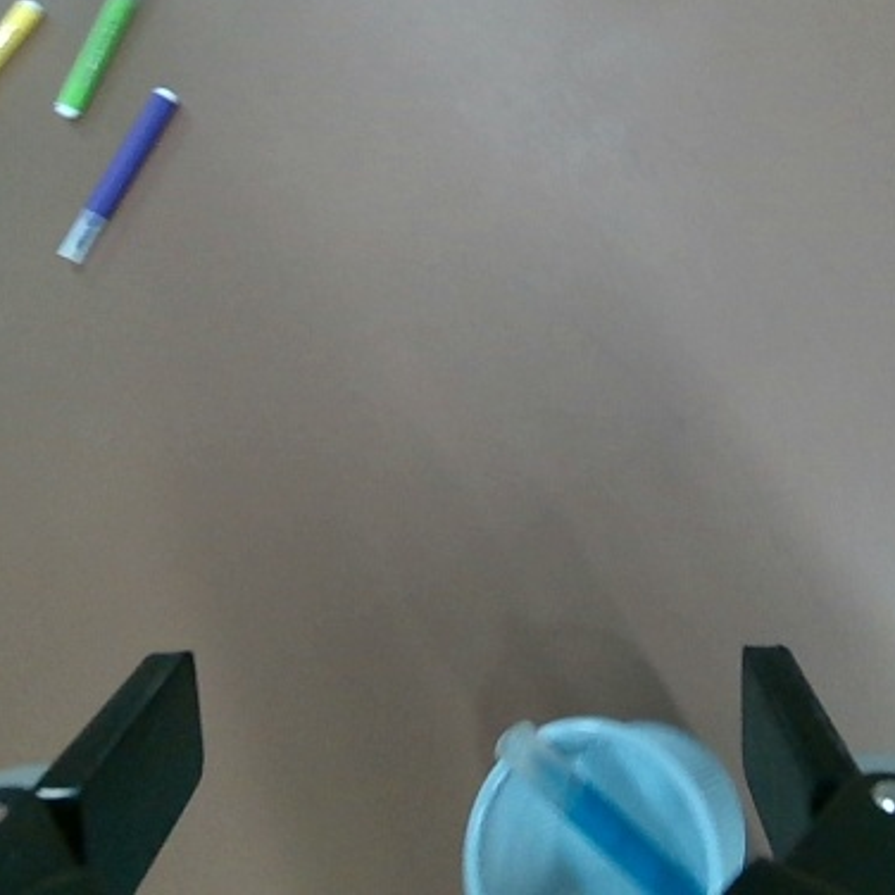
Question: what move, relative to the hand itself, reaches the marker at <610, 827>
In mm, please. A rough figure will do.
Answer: Right by 41 mm, down by 145 mm, forward by 159 mm

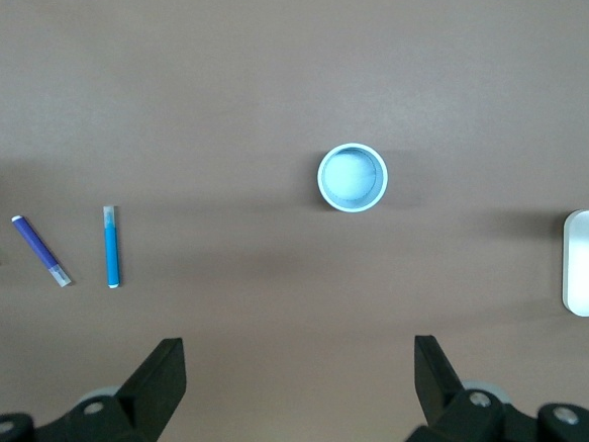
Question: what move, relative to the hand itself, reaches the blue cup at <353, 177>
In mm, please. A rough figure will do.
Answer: Right by 56 mm, up by 45 mm, forward by 434 mm

